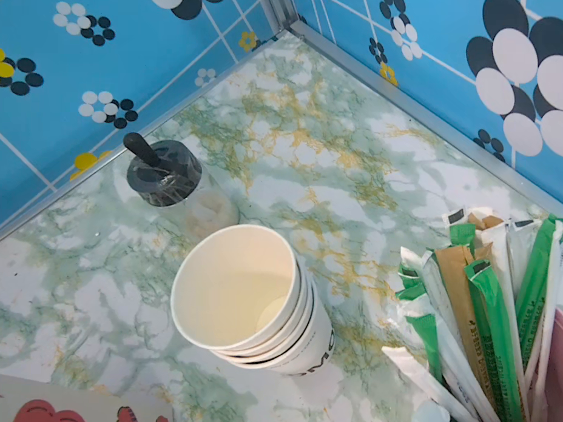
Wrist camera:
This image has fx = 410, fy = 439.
Between pixel (184, 269) and pixel (353, 385), the one that comes first in depth is pixel (184, 269).
The Euclidean distance from pixel (55, 353) to pixel (459, 8) measures 560 millimetres.
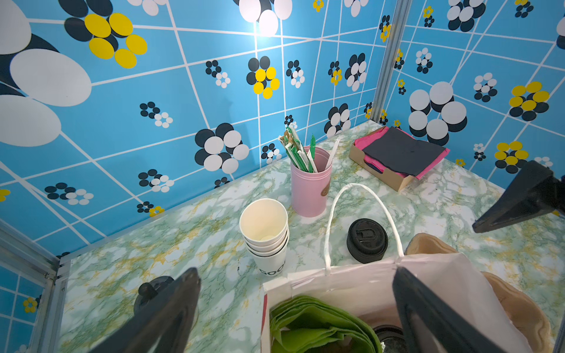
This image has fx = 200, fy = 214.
Between pixel (101, 277) and pixel (472, 197), the one that comes first in depth is pixel (101, 277).
The Euclidean distance from pixel (359, 214) to pixel (95, 203) measures 679 millimetres.
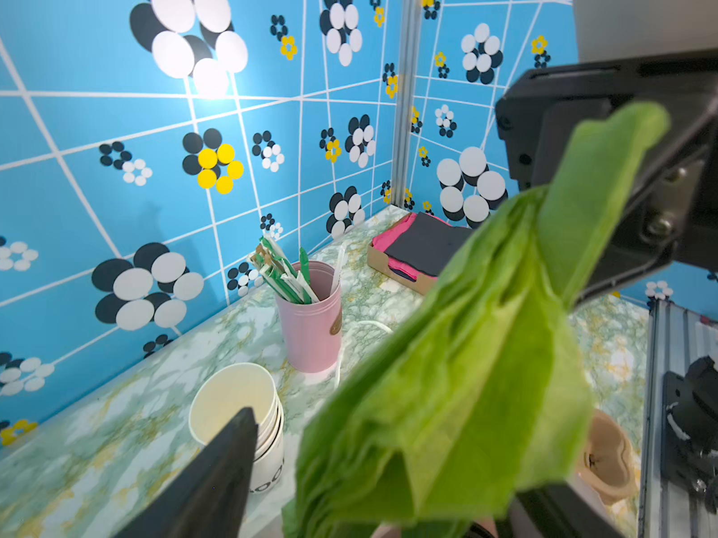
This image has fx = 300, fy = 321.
Between pixel (111, 199) and pixel (189, 192), the one that comes first in depth is pixel (111, 199).
The Euclidean distance from pixel (189, 192) to pixel (592, 108) measures 577 millimetres.
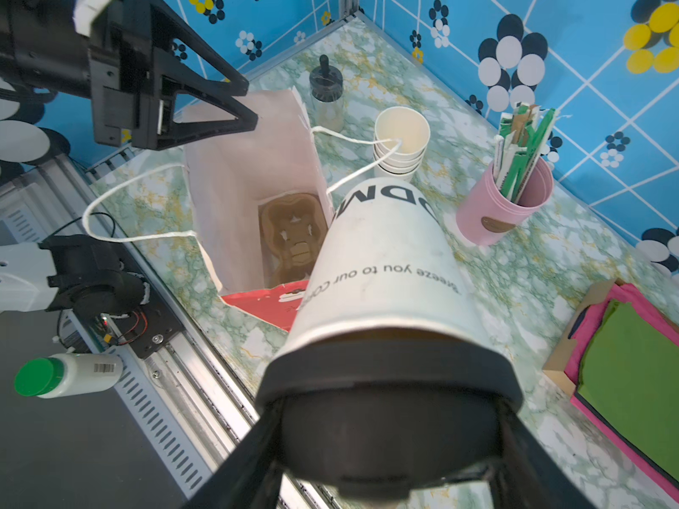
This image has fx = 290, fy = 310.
Between pixel (474, 330) and pixel (47, 325), the one that comes first in depth is pixel (474, 330).
The Euclidean distance from pixel (90, 22) to pixel (47, 325) measures 512 millimetres.
